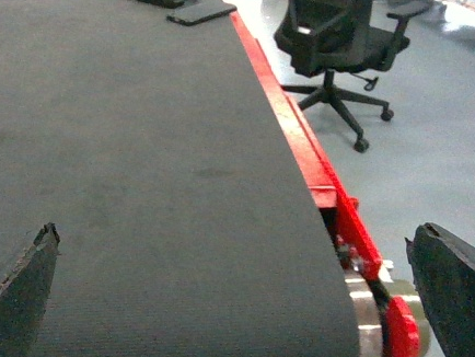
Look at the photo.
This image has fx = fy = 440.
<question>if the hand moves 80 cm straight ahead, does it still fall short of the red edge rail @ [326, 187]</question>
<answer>No</answer>
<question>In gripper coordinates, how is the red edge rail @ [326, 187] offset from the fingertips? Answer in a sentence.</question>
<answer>Shift 13.3 cm right, 21.8 cm down and 31.3 cm forward.</answer>
